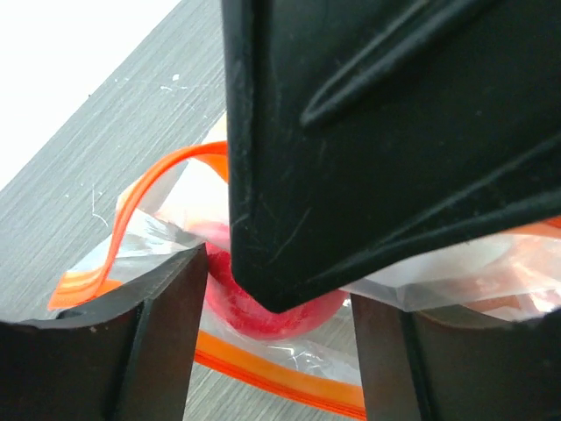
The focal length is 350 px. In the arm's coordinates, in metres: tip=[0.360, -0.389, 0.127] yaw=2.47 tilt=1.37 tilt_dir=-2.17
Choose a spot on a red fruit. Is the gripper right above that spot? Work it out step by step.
Red fruit: at (232, 304)
Going straight down, the gripper lands at: (327, 301)
Error right in the image ~ -0.010 m
Error up in the image ~ -0.026 m
Image right, in the arm's axes = (cos(yaw), sin(yaw)) = (cos(2.47), sin(2.47)) = (-0.783, 0.622)
Image up, in the arm's axes = (-sin(yaw), cos(yaw)) = (-0.622, -0.783)
Move = error right * image right + error up * image up = -0.010 * (-0.783, 0.622) + (-0.026) * (-0.622, -0.783) = (0.024, 0.014) m
Target = tip + move = (0.360, -0.389) + (0.024, 0.014) = (0.384, -0.375) m
Length of the move = sqrt(0.024**2 + 0.014**2) = 0.028 m
Lined up (within 0.02 m)? 0.028 >= 0.02, so no
